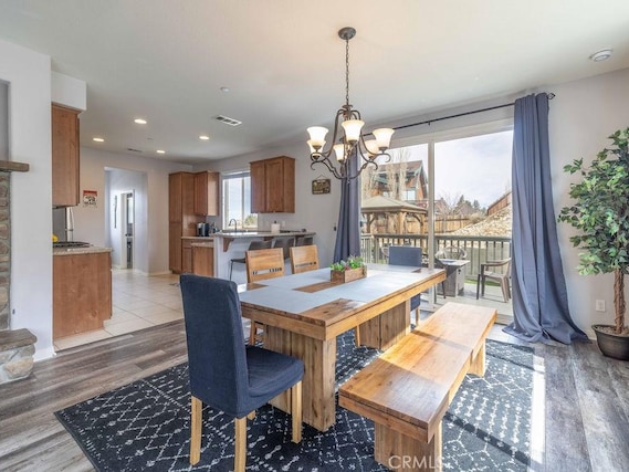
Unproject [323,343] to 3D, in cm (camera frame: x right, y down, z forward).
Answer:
(5, 60, 174)

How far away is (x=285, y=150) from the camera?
5.77 m

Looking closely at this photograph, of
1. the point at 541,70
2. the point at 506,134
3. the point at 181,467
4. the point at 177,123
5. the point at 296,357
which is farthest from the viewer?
the point at 177,123

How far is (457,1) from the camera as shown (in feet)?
6.93

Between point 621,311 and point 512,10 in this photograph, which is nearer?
point 512,10

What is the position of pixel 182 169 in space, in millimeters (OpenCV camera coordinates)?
(-3231, -1628, 7578)

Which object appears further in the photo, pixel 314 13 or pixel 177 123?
pixel 177 123

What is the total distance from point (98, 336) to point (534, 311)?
4.62m

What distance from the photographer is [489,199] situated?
13.0 ft

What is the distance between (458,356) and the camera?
177 cm

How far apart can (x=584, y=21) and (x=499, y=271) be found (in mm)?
2760

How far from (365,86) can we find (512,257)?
253 centimetres

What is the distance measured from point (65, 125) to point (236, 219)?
3999mm

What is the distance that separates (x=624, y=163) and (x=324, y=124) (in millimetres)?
3382

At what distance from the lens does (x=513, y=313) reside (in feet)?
11.5

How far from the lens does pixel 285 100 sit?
12.3 ft

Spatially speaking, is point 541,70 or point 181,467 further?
point 541,70

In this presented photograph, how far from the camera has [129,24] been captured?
2345mm

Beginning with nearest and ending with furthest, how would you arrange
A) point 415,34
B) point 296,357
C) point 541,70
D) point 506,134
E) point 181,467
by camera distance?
point 181,467 → point 296,357 → point 415,34 → point 541,70 → point 506,134

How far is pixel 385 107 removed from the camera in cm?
401

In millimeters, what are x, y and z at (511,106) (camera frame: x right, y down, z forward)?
(2277, -1499, 3603)

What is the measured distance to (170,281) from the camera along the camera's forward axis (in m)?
6.37

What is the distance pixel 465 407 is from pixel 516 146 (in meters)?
2.82
